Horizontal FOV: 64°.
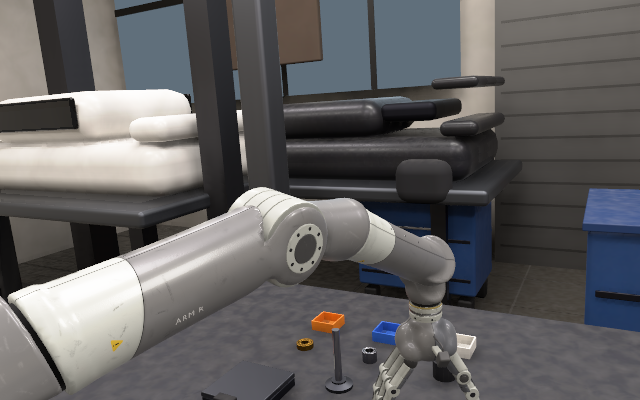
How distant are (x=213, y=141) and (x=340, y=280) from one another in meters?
1.832

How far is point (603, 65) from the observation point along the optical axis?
12.711 ft

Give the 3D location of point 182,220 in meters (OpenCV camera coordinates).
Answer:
(-1.832, 0.273, 6.761)

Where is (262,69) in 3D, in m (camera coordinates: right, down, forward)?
(-0.297, -0.675, 2.623)

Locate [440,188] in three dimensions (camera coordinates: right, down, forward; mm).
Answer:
(728, -69, 3064)

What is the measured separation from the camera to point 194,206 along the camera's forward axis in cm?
311.9

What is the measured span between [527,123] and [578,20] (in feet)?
2.788

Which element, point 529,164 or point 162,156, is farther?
point 529,164

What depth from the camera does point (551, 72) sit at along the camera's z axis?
405.6 centimetres

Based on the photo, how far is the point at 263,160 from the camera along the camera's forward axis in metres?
2.727

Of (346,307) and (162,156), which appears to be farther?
(162,156)

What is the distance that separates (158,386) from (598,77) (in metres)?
3.921

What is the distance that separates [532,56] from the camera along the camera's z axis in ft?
13.449

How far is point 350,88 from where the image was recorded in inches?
194.51

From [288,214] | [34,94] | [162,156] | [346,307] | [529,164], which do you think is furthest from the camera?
[34,94]

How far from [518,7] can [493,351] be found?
3.539m

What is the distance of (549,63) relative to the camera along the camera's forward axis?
405.0cm

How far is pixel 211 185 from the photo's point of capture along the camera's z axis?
3209mm

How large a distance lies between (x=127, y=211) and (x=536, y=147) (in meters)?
3.233

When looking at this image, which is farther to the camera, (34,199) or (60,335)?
(34,199)

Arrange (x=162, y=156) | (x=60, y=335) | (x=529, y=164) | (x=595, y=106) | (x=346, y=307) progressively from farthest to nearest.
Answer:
1. (x=529, y=164)
2. (x=595, y=106)
3. (x=162, y=156)
4. (x=346, y=307)
5. (x=60, y=335)

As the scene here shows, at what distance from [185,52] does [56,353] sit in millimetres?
5909

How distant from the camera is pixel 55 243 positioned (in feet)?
19.355
